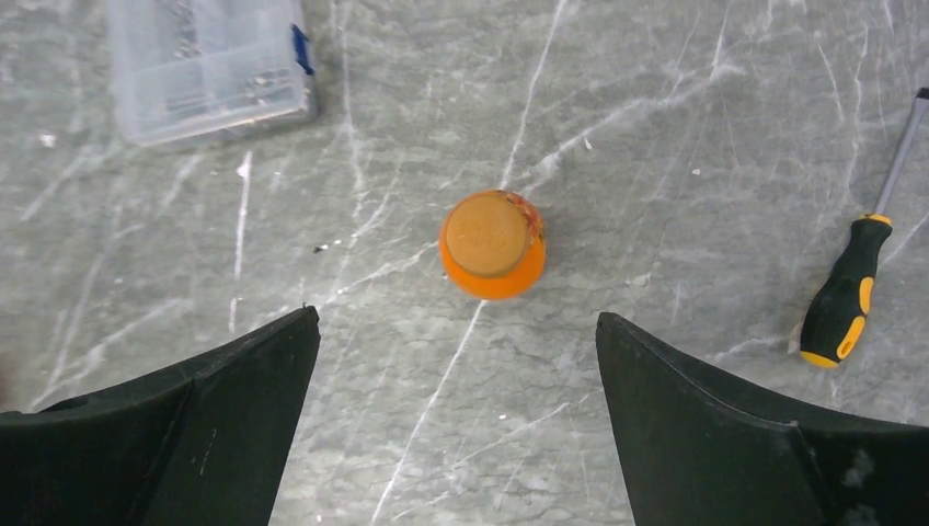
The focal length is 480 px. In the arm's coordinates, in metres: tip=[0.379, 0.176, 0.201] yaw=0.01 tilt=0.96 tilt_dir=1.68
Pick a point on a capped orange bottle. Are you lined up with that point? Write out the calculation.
Capped orange bottle: at (494, 277)
Going straight down, the gripper lands at: (504, 310)
Offset right in the image ≈ 0.004 m
Offset up in the image ≈ 0.018 m
Image right, in the arm's axes = (cos(yaw), sin(yaw)) = (cos(0.01), sin(0.01)) = (1.000, 0.010)
Image up, in the arm's axes = (-sin(yaw), cos(yaw)) = (-0.010, 1.000)
Move = offset right × image right + offset up × image up = 0.004 × (1.000, 0.010) + 0.018 × (-0.010, 1.000) = (0.004, 0.018) m
Goal = tip + move = (0.379, 0.176) + (0.004, 0.018) = (0.383, 0.194) m
Distance to move = √(0.004² + 0.018²) = 0.018 m
Lined up (within 0.02 m)? 0.018 < 0.02, so yes
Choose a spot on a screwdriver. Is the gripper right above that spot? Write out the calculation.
Screwdriver: at (849, 287)
Going straight down, the gripper lands at: (504, 310)
Offset right in the image ≈ 0.217 m
Offset up in the image ≈ 0.014 m
Image right, in the arm's axes = (cos(yaw), sin(yaw)) = (cos(0.01), sin(0.01)) = (1.000, 0.010)
Image up, in the arm's axes = (-sin(yaw), cos(yaw)) = (-0.010, 1.000)
Move = offset right × image right + offset up × image up = 0.217 × (1.000, 0.010) + 0.014 × (-0.010, 1.000) = (0.217, 0.016) m
Goal = tip + move = (0.379, 0.176) + (0.217, 0.016) = (0.596, 0.192) m
Distance to move = √(0.217² + 0.016²) = 0.218 m
Lined up (within 0.02 m)? 0.218 ≥ 0.02, so no
